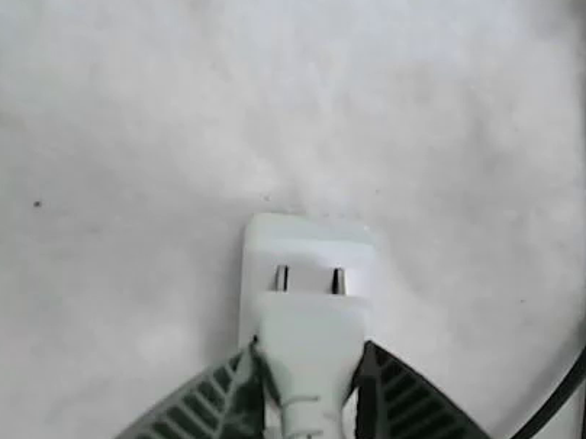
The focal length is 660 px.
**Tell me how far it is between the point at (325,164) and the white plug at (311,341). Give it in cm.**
roughly 4.6 cm

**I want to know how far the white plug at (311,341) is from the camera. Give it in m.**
roughly 0.124 m

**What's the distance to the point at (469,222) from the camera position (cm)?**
roughly 15.7 cm

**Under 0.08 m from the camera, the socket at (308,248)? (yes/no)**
no

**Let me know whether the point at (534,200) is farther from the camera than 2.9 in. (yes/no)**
yes

